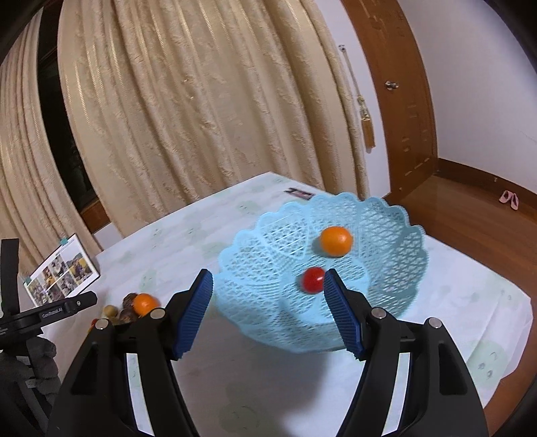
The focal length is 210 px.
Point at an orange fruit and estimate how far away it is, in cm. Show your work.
Location: (334, 240)
Edges: (336, 226), (336, 256)
Size in pixels = 256 - 226 = 30 px
True size ~ 3.6 cm
Distance from the camera = focal length * true size / size in pixels = 210 * 3.6 / 30 = 25.2 cm
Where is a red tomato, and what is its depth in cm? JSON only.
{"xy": [314, 276], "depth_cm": 20.1}
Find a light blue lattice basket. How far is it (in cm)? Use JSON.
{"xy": [258, 293], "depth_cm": 22.1}
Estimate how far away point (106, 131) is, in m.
0.556
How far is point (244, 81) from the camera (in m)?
0.685
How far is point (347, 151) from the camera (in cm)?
89.3
